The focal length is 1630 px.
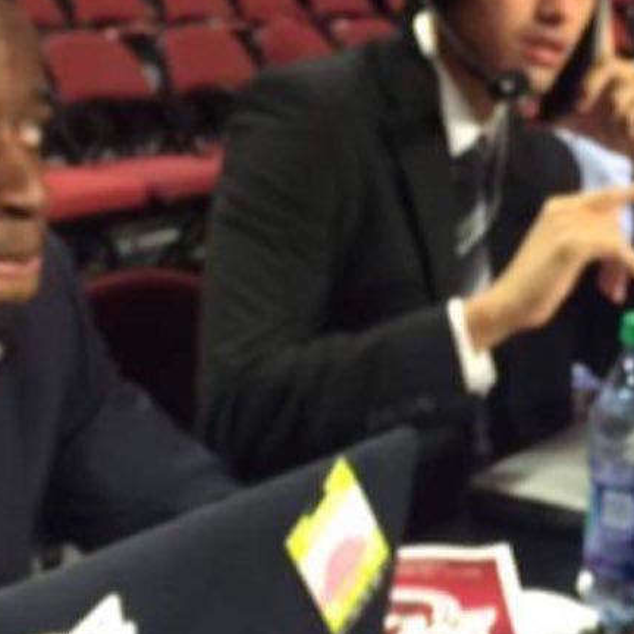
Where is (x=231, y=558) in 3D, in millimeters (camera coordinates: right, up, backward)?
(-40, -111, -753)

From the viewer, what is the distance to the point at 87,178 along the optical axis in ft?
13.3

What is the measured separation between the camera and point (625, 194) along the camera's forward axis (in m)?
1.47

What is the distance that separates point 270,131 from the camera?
1642 mm

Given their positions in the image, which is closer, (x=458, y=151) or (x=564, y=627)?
(x=564, y=627)

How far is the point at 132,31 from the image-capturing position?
5.26 m

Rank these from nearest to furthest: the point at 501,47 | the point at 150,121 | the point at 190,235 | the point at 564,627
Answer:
the point at 564,627
the point at 501,47
the point at 190,235
the point at 150,121

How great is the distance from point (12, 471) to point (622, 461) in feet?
1.62

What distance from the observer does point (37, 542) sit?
1.35 m

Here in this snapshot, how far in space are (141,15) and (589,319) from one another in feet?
13.0

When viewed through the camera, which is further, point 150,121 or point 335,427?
point 150,121

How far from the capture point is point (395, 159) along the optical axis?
1636 millimetres

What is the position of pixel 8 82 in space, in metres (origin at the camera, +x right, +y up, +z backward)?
(-0.20, 0.15, -1.05)

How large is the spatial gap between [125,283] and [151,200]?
2483 mm

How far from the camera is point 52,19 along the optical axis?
16.7 ft

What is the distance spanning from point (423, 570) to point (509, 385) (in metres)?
0.52

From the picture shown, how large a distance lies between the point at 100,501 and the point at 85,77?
3.41 meters

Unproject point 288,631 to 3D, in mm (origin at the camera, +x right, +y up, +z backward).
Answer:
(-14, -153, -796)

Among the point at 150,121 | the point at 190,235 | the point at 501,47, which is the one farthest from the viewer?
the point at 150,121

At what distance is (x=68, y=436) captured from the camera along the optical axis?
4.35ft

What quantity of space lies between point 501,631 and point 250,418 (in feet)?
1.64

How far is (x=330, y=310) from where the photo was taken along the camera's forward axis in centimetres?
167
